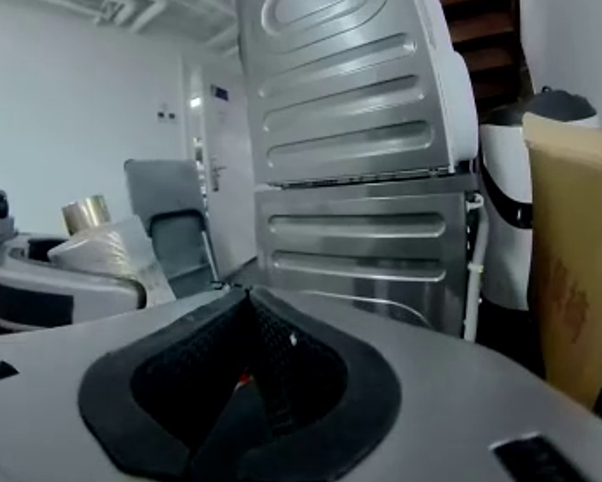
**distance camera pixel 306,42
A: 52.1 inches
B: 32.2 inches
C: 20.0 inches
D: 12.3 inches**
C

**distance camera pixel 369,35
A: 46.9 inches
B: 17.6 inches
C: 76.5 inches
D: 28.7 inches**
B

**distance camera pixel 171,124
A: 72.2 inches
B: 15.9 inches
C: 33.8 inches
D: 154.0 inches**
A

**distance camera pixel 391,248
A: 22.3 inches
B: 37.2 inches**
A

**distance camera pixel 348,205
A: 22.9 inches
B: 33.9 inches
C: 50.2 inches
D: 15.5 inches**
A

**distance camera pixel 252,248
A: 107.6 inches
B: 55.9 inches
C: 207.0 inches
D: 398.3 inches**
A

**How much distance separates the camera from pixel 346,0?
A: 30.7 inches
B: 99.0 inches
C: 55.2 inches
D: 17.1 inches**
D

